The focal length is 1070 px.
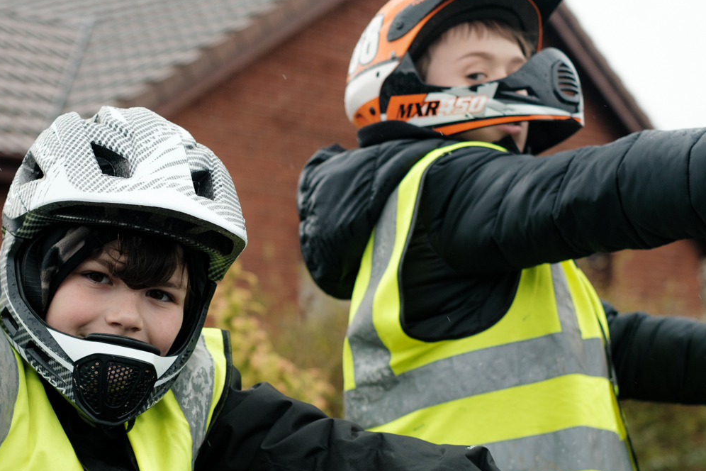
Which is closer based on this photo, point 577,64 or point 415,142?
point 415,142

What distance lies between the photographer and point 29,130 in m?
9.42

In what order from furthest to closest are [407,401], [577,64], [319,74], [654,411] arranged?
[577,64] → [319,74] → [654,411] → [407,401]

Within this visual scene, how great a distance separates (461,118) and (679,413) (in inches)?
221

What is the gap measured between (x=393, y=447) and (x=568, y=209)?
1.84ft

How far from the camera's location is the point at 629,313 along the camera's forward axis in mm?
2977

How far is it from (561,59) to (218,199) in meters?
1.14

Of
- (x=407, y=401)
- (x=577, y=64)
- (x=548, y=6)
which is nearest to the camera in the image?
(x=407, y=401)

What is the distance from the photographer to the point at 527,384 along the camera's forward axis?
2417 mm

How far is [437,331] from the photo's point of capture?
97.0 inches

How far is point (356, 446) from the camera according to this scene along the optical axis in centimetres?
203

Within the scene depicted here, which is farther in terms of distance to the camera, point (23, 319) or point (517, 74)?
point (517, 74)

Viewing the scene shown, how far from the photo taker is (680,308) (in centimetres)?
1019

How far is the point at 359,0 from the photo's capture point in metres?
12.0

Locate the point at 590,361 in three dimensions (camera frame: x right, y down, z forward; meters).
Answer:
(0.55, 0.29, 2.51)

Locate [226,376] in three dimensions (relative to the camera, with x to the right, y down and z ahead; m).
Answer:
(-0.26, 0.29, 2.18)

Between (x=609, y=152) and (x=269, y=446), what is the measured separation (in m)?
0.86

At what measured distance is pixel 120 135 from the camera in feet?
6.90

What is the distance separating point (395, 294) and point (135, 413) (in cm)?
73

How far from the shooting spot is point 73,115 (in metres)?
2.14

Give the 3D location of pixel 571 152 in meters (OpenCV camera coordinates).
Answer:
(0.43, -0.16, 2.16)

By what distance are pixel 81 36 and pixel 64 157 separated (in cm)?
1084

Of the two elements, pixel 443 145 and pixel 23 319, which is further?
pixel 443 145
